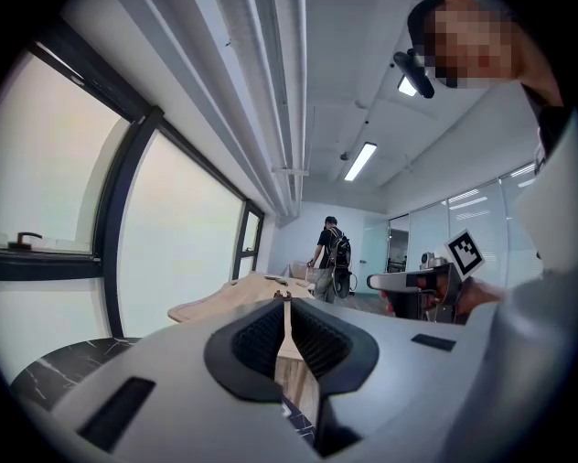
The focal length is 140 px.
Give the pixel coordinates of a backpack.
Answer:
(330,256)

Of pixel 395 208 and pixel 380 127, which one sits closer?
pixel 380 127

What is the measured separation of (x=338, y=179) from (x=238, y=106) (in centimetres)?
350.9

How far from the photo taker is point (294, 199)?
100.17 inches

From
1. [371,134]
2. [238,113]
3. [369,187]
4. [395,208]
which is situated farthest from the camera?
[369,187]

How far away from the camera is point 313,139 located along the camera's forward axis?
2375 mm

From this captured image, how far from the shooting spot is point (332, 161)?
2.944 metres

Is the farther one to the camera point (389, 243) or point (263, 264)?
point (389, 243)

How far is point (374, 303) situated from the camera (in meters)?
2.757

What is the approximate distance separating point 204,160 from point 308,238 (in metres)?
2.917

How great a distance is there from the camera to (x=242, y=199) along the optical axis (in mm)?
1913

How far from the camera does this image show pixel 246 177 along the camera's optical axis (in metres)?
1.296

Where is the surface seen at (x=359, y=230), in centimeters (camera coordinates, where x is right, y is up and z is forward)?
(188.7, 3.5, 345.0)

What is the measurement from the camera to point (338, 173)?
132.72 inches

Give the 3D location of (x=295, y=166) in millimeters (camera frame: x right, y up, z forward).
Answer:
(72, 682, 1355)

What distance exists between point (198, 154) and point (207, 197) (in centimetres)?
42.9

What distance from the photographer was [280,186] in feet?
6.376

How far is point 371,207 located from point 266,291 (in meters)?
3.679
